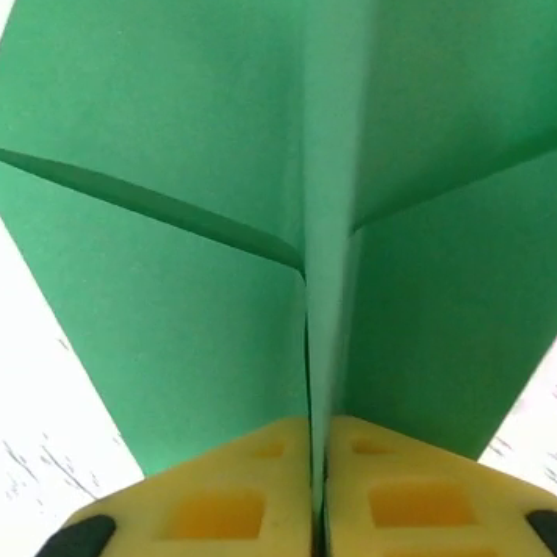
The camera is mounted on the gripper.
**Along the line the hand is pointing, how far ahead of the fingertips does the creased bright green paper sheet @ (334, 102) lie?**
2.4 cm

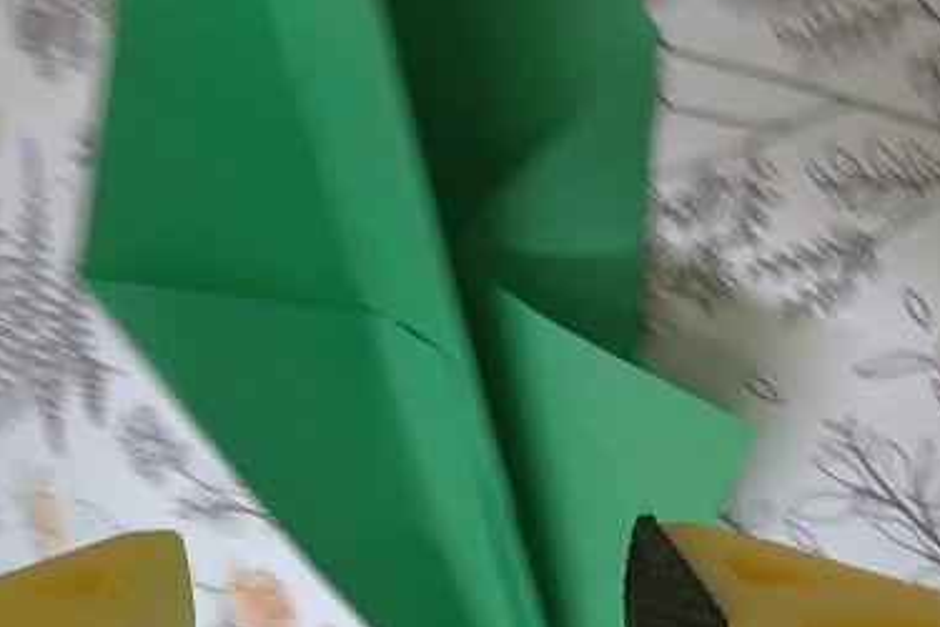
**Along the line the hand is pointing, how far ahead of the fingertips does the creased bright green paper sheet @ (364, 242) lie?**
8.0 cm

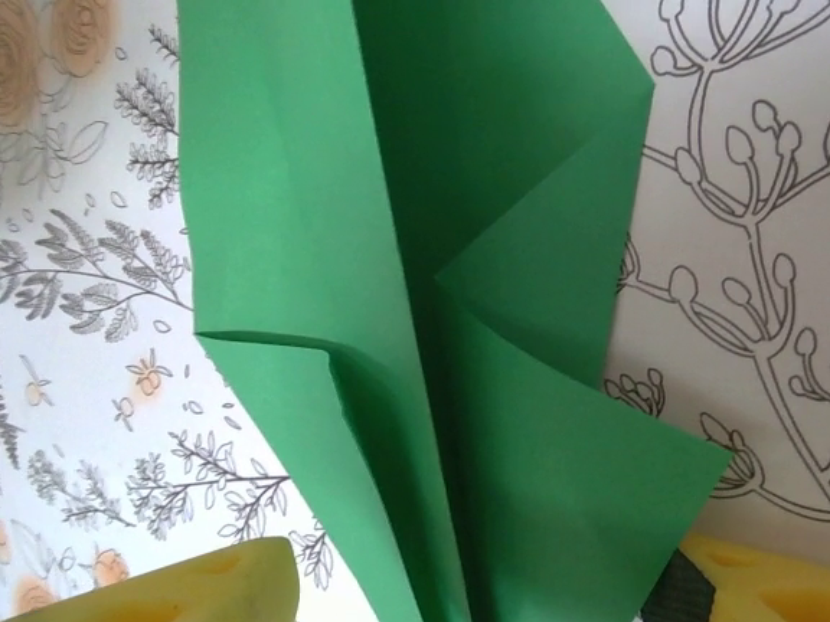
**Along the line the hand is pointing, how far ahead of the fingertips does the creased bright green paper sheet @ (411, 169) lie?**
3.5 cm

